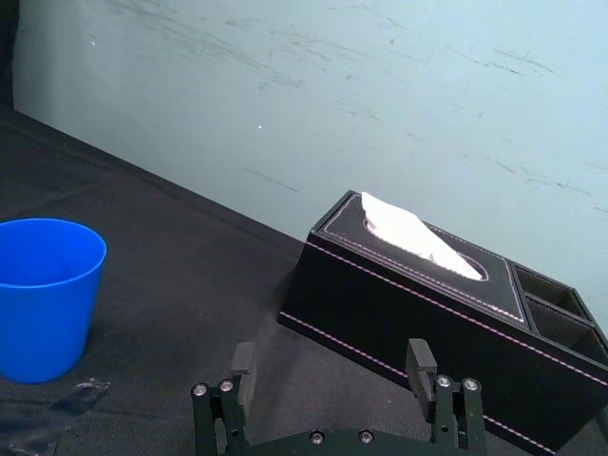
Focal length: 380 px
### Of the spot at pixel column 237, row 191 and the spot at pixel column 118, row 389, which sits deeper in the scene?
Probably the spot at pixel column 237, row 191.

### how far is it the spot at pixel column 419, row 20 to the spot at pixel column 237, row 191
443 mm or so.

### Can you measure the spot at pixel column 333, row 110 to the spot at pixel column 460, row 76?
That's roughly 205 mm.

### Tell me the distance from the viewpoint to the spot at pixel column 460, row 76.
That's 564 mm.

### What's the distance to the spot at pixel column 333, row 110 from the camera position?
Its depth is about 646 mm.

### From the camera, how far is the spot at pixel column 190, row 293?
Roughly 325 mm from the viewpoint.

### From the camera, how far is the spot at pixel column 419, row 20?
556 mm from the camera.

